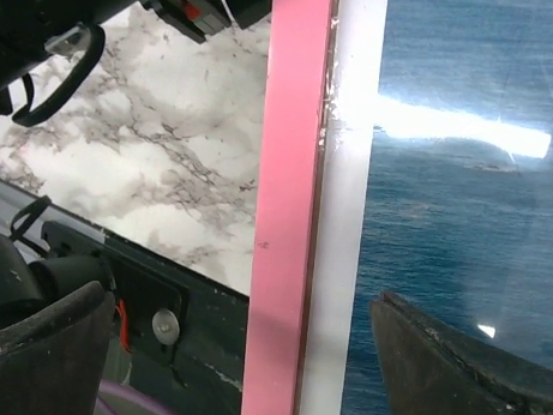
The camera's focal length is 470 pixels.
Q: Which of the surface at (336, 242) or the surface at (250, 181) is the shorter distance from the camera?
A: The surface at (336, 242).
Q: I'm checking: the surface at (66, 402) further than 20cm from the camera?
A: No.
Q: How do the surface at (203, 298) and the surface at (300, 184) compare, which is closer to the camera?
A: The surface at (300, 184).
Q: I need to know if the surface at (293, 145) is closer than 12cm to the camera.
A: No.
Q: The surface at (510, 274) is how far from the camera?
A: Approx. 15.9cm.
